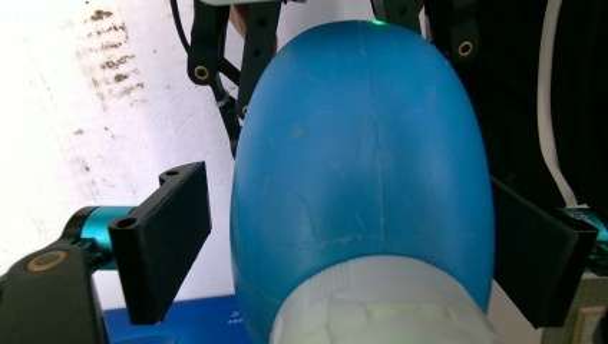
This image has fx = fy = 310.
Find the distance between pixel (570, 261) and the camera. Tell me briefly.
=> 62 mm from the camera.
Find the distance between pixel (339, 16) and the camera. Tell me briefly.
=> 233 mm from the camera.
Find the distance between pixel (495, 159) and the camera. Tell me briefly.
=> 370 mm from the camera.
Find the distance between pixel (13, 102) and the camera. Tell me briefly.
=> 250 mm from the camera.
